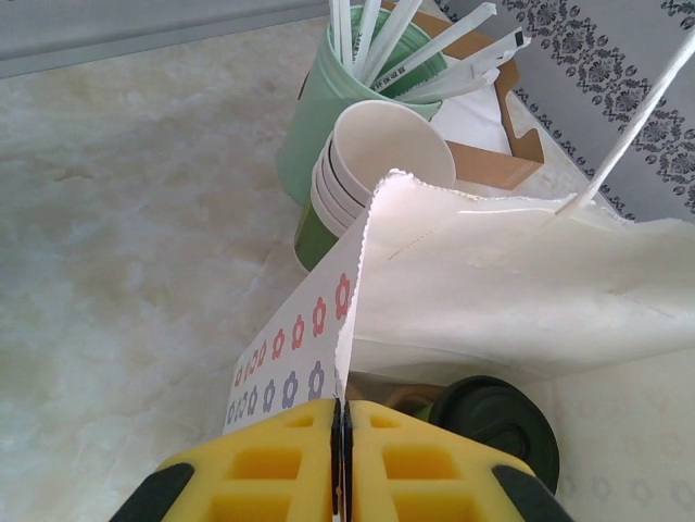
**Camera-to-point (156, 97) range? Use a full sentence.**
Along the camera's viewing axis, point (156, 97) is 42.0 centimetres out.

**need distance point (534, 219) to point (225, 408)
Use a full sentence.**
distance from point (534, 219) to point (225, 408) is roughly 27.3 centimetres

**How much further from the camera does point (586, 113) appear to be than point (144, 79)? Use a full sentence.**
Depth-wise, point (586, 113) exceeds point (144, 79) by 24.0 centimetres.

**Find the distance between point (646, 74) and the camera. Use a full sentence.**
Point (646, 74) has a depth from the camera of 58.6 centimetres.

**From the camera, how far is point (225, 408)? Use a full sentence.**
The camera's distance to point (225, 408) comes out to 32.6 centimetres.

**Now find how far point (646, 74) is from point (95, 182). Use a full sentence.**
The direct distance between point (95, 182) and point (646, 74) works out to 70.0 centimetres.

